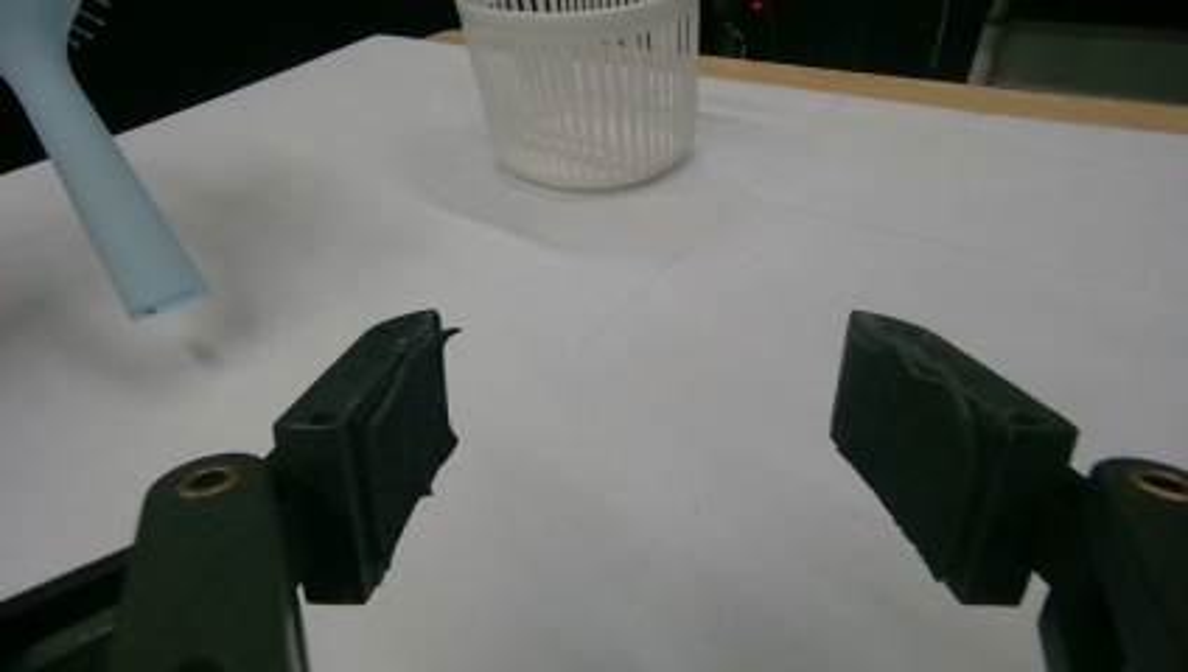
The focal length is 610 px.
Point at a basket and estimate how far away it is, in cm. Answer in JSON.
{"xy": [584, 63], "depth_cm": 28.4}
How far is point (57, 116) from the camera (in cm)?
23.0
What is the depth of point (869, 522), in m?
0.174
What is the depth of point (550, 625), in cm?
16.2
